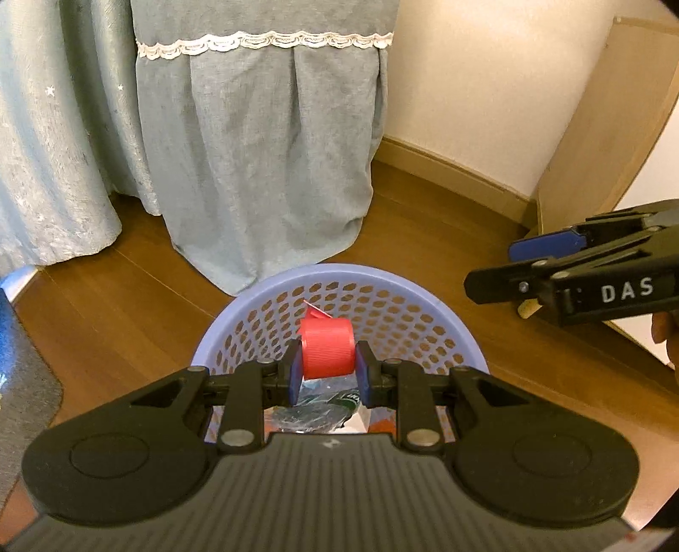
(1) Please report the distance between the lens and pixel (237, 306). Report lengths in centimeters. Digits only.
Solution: 25.5
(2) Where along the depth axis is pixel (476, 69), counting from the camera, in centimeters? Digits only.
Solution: 52.6
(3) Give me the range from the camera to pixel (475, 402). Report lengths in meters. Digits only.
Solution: 0.072
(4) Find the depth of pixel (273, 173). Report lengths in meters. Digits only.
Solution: 0.416
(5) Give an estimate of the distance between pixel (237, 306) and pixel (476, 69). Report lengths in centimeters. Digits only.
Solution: 65.8
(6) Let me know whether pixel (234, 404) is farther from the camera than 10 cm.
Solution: Nope.
